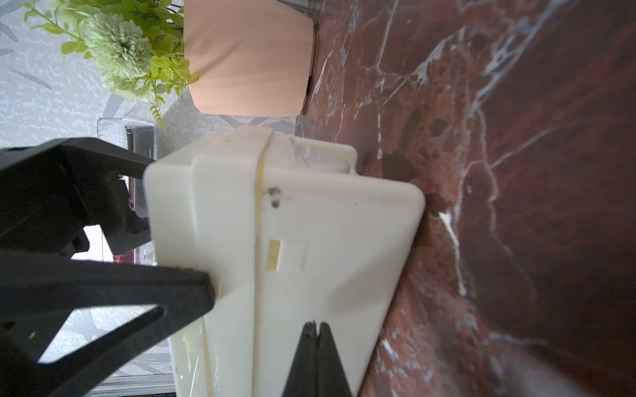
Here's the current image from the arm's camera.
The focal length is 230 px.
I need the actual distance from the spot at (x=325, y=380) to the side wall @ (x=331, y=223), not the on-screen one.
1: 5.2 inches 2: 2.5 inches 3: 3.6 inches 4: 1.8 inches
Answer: 4
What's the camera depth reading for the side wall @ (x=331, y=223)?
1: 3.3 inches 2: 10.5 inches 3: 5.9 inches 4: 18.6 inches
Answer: 1
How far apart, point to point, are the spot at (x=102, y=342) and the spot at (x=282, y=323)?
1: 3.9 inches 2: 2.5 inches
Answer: 2
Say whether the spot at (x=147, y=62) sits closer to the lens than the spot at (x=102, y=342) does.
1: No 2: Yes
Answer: 1
